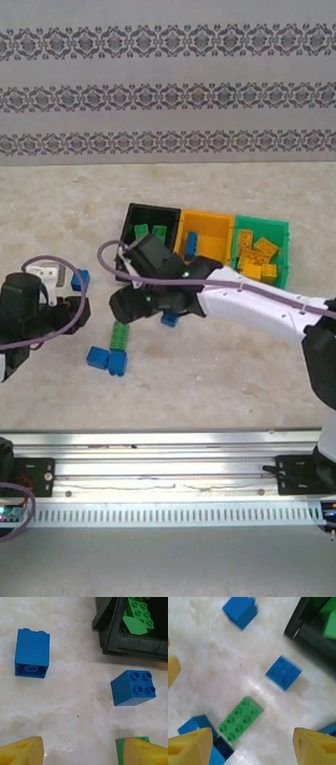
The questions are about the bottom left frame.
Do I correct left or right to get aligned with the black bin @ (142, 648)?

Right

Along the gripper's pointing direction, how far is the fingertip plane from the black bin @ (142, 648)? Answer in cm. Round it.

14 cm

